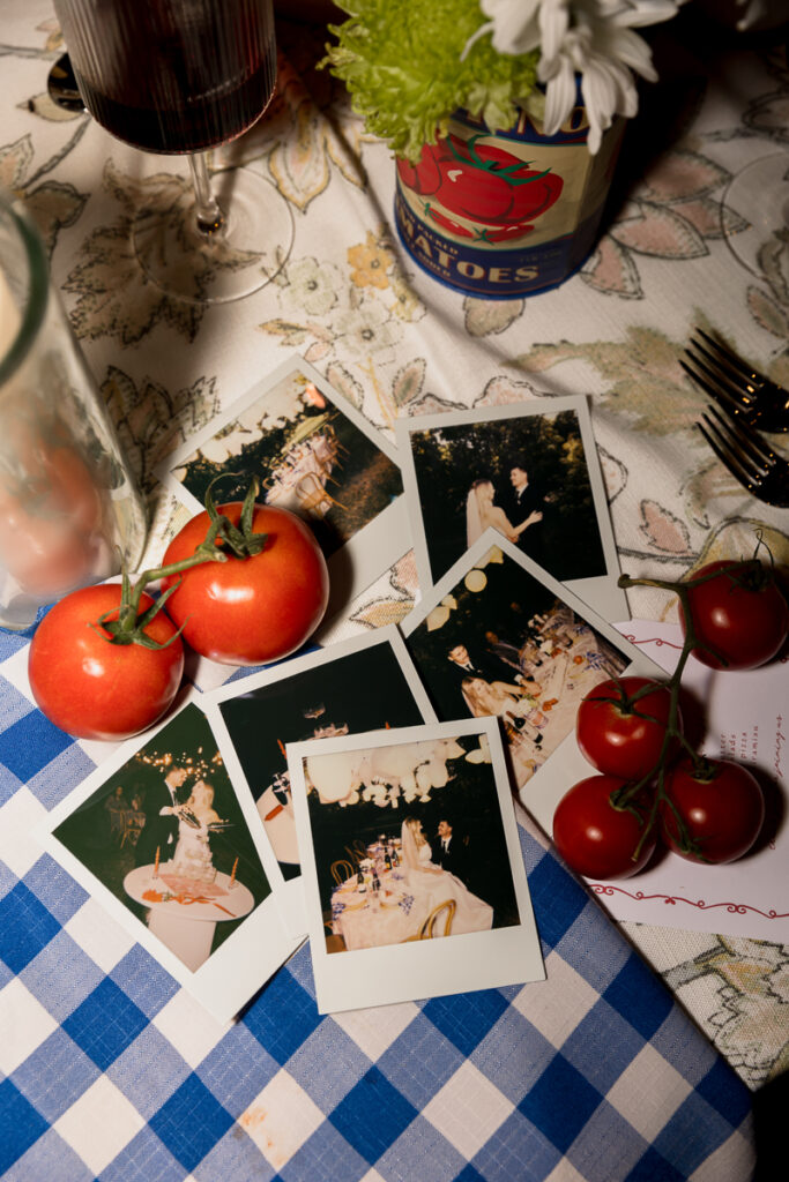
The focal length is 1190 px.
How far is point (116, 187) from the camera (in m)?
0.57
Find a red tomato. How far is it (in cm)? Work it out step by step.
Location: (250, 590)
Opposite edges: (178, 625), (322, 554)
Apparent size = sqrt((322 - 178)^2 + (625 - 554)^2) = 161 px
Actual size ≈ 6.3 cm
Distance = focal length * actual size / apparent size = 1190 * 6.3 / 161 = 46.6 cm
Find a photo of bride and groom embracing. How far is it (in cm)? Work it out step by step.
Location: (508, 487)
Opposite edges: (404, 465), (605, 508)
Apparent size = sqrt((605 - 404)^2 + (508 - 465)^2) = 206 px
Actual size ≈ 9.2 cm
Distance = focal length * actual size / apparent size = 1190 * 9.2 / 206 = 53.1 cm
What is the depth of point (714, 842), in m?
0.46
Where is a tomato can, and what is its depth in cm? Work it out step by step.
Location: (504, 203)
Opposite edges: (400, 237), (612, 167)
Apparent size = sqrt((612 - 400)^2 + (237 - 167)^2) = 223 px
Actual size ≈ 9.4 cm
Distance = focal length * actual size / apparent size = 1190 * 9.4 / 223 = 50.2 cm
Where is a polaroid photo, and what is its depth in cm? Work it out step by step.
Location: (178, 859)
Opposite edges: (118, 748), (251, 994)
Apparent size = sqrt((251 - 118)^2 + (994 - 748)^2) = 280 px
Actual size ≈ 11.2 cm
Distance = focal length * actual size / apparent size = 1190 * 11.2 / 280 = 47.6 cm
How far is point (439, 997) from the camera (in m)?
0.46
